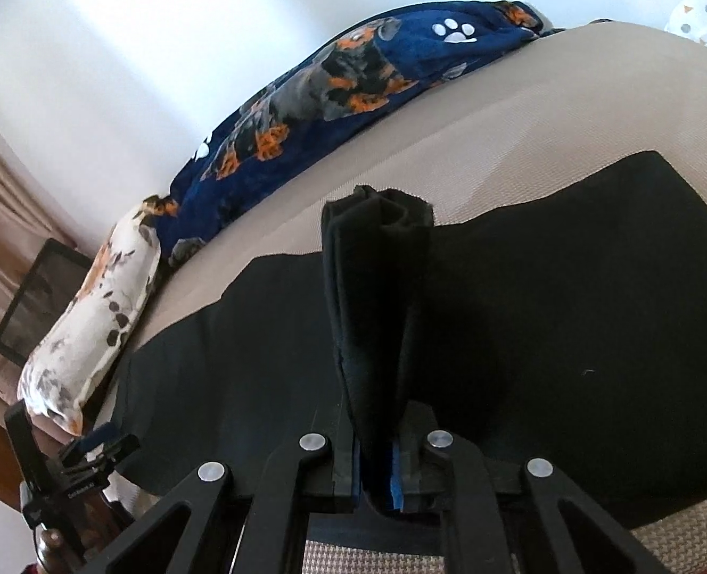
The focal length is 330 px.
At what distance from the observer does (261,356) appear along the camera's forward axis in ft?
0.737

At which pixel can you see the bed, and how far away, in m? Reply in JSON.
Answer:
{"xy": [476, 117], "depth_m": 0.291}

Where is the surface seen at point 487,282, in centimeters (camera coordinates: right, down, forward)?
(6.6, -0.3, 15.3)

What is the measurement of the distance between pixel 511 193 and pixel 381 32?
387 millimetres

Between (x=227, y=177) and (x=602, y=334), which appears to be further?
(x=227, y=177)

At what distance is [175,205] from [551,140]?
74.2cm

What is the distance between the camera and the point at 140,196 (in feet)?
2.543

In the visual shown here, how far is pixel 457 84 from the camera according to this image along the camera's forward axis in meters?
0.392

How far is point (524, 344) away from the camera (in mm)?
124

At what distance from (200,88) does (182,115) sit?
0.085 m

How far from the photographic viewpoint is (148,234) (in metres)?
0.662

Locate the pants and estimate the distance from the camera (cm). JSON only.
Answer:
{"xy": [583, 314], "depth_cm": 11.1}

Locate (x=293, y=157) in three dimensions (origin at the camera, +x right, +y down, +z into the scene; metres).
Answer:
(-0.100, -0.215, 0.508)

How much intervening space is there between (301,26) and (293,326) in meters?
0.592

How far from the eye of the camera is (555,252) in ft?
0.448

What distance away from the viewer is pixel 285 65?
21.34 inches

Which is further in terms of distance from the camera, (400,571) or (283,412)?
(283,412)

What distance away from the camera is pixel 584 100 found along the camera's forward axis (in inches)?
8.09

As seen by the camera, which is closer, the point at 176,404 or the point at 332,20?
the point at 176,404

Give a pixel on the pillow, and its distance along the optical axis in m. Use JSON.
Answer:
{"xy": [93, 325], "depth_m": 0.484}
